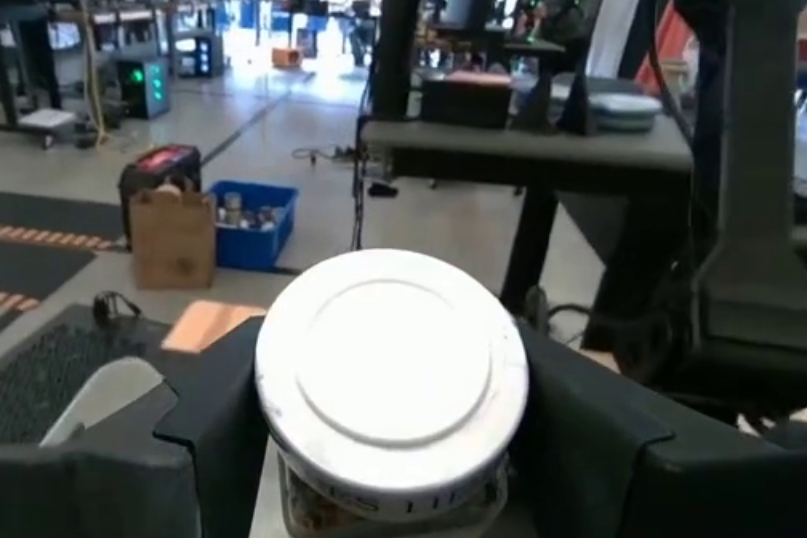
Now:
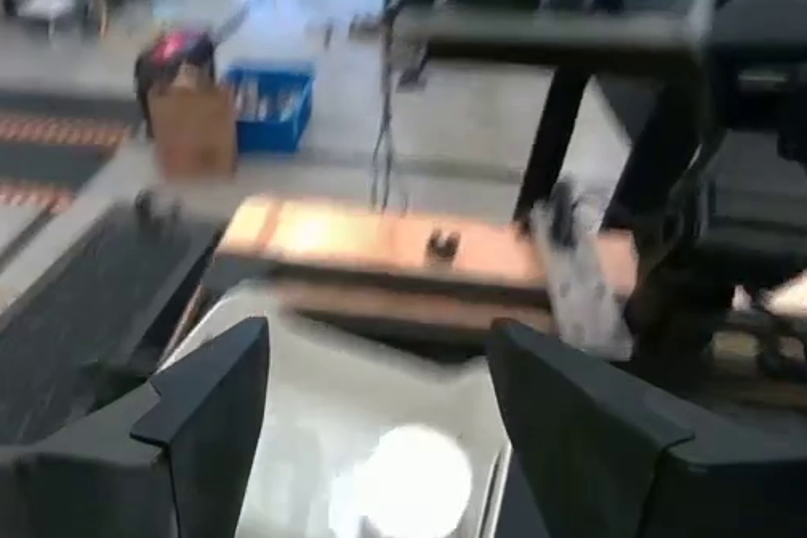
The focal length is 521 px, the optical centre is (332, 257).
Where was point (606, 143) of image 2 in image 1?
[577, 268]
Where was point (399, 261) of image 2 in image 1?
hidden
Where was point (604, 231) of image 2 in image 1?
[584, 349]
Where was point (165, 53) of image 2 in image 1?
[152, 163]
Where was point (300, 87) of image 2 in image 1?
[283, 202]
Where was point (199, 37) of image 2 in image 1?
[188, 151]
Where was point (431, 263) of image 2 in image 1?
hidden
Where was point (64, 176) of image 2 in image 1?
[38, 280]
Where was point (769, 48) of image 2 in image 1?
moved
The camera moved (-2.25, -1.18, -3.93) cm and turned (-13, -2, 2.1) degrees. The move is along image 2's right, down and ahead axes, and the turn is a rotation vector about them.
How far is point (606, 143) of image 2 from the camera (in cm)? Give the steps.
In image 1: (577, 268)
Lens distortion: small
With the camera's turn undone = (577, 268) rotated by (13, 2, -2.1) degrees = (604, 138)
Shift in y = 138 - 143 = -5 px, too small to triangulate
Estimated depth ~ 226.9 cm
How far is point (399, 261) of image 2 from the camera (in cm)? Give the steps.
In image 1: hidden, so can't triangulate
Estimated depth ~ 47.6 cm
